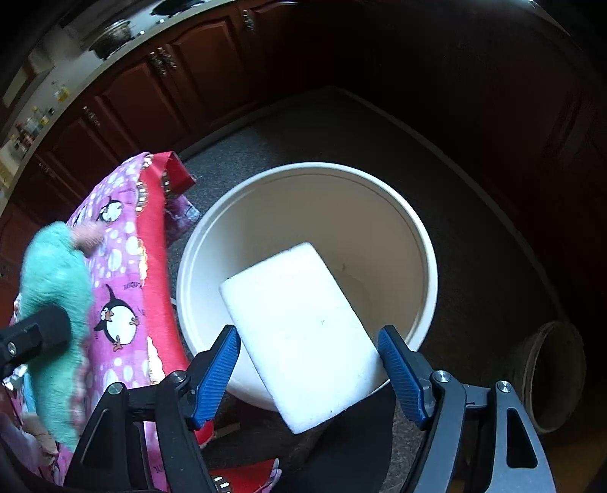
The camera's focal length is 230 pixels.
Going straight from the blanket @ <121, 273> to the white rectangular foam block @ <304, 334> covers 16.8 cm.
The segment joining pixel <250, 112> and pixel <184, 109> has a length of 36.4 cm.
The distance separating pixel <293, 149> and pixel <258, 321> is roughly 101.0 cm.
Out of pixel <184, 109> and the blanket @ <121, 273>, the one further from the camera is pixel <184, 109>.
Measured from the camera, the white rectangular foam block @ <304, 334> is 10.7 cm away.
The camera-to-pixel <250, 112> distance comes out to 104.6 cm.
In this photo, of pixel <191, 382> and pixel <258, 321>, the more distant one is pixel <258, 321>.
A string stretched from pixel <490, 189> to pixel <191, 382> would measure 92.8 cm.
